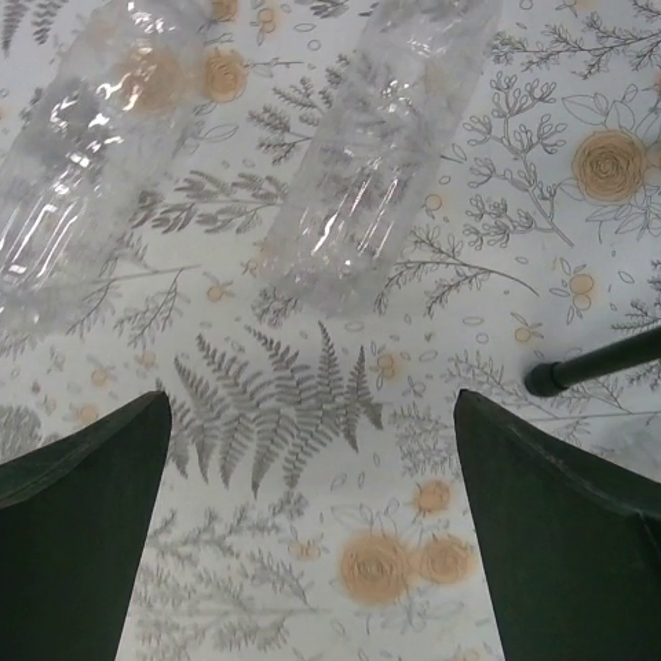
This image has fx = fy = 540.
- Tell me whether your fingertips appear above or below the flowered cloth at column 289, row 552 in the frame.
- above
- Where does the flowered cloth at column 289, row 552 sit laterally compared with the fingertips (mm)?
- left 15 millimetres
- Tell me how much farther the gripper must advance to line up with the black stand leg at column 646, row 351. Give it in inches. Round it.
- ~2 inches
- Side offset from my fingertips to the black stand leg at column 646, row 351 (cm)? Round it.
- right 14 centimetres
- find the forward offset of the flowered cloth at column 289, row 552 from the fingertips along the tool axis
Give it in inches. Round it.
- ~1 inch
